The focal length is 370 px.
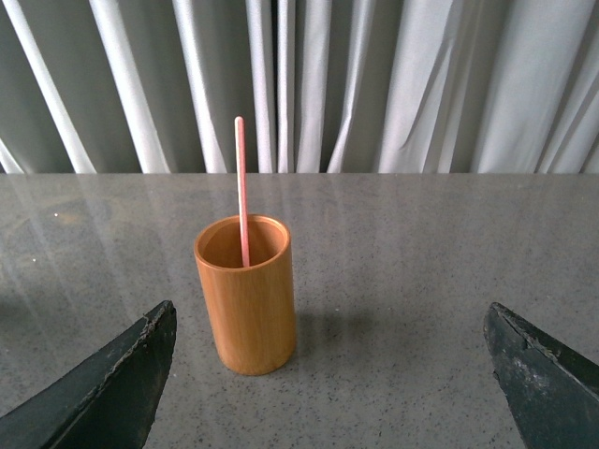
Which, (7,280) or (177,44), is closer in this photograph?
(7,280)

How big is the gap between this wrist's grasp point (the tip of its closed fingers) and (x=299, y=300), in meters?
0.336

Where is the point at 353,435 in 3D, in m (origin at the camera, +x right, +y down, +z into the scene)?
(0.044, 0.170, 0.303)

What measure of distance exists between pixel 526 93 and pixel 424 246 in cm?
32.1

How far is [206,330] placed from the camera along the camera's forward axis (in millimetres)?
396

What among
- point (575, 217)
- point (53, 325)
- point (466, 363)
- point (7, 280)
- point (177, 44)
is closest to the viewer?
point (466, 363)

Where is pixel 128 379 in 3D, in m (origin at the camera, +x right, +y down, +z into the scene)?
(-0.035, 0.031, 0.076)

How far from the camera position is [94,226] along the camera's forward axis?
0.571m

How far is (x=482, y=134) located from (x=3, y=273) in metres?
0.779

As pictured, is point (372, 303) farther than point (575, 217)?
No

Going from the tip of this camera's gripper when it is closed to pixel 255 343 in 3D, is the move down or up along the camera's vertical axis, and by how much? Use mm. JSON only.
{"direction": "down", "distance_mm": 79}

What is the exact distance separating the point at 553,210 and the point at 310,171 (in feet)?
1.338

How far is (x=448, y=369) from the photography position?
0.351m

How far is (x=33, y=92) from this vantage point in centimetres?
67.3

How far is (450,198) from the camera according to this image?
24.37 inches

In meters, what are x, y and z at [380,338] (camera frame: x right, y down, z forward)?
(0.084, 0.114, 0.384)

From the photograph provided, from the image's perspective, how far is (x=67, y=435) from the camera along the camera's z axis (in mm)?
60

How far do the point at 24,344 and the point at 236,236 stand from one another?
0.257m

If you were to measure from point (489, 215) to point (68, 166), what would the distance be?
0.792m

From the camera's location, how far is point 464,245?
0.512 meters

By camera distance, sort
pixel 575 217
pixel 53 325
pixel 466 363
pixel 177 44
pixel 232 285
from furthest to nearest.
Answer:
pixel 177 44, pixel 575 217, pixel 53 325, pixel 466 363, pixel 232 285

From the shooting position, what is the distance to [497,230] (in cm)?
54.0

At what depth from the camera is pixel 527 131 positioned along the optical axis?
2.065 ft

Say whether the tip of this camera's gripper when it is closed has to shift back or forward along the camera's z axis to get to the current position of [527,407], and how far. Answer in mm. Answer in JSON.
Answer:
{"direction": "back", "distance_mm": 17}

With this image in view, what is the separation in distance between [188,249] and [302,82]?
1.064 feet

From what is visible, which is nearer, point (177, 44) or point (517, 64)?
point (517, 64)

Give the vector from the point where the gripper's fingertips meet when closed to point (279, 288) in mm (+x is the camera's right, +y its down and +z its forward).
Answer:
(-24, 27, 206)
